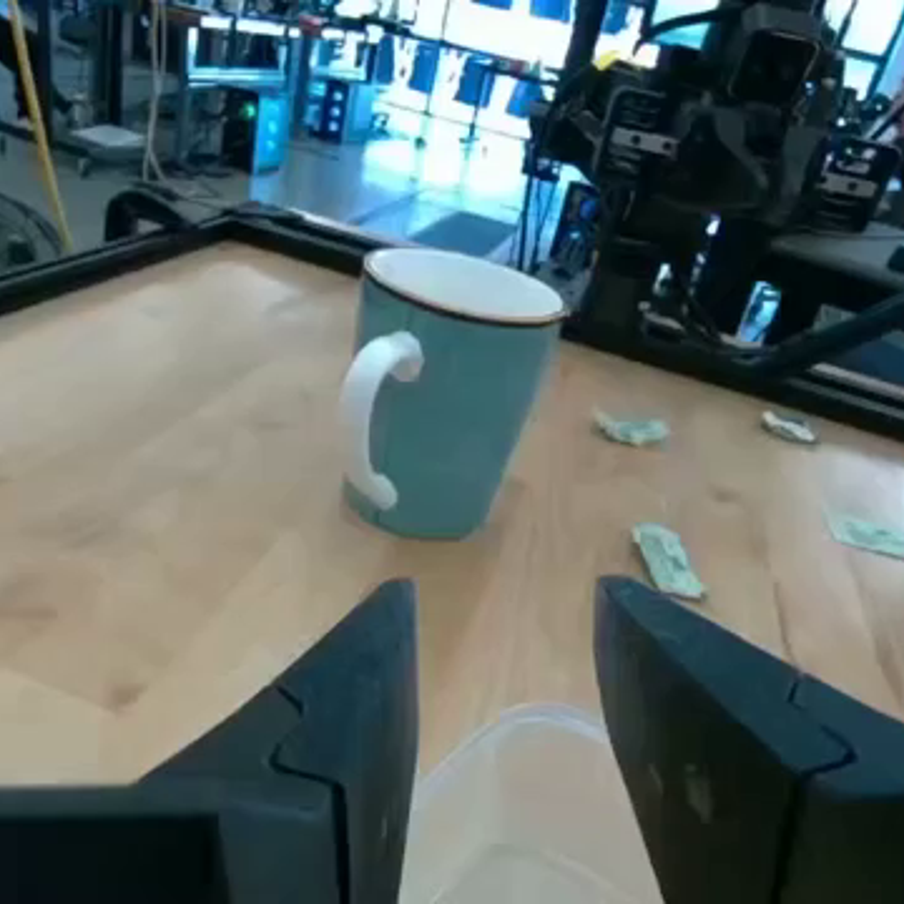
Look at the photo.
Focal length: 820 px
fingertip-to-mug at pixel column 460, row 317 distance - 9 in
